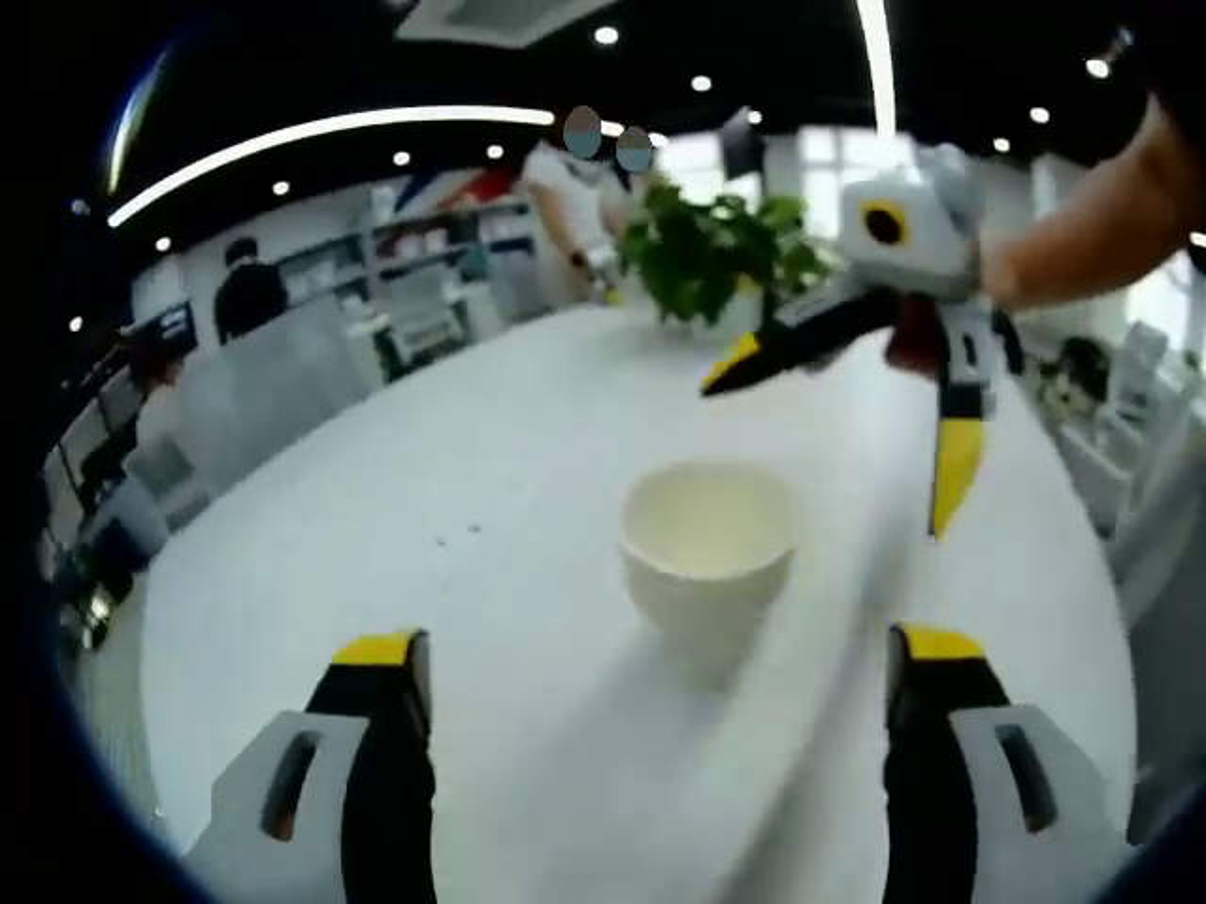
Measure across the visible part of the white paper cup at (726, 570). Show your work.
Physical span ≈ 6.3 cm
Edge pixels: (626, 577), (786, 567)
Span in the image = √((786 − 626)² + (577 − 567)²) = 160 px
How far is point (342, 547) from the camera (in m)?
0.318
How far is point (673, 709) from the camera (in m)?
0.189
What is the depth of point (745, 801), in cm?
13.8
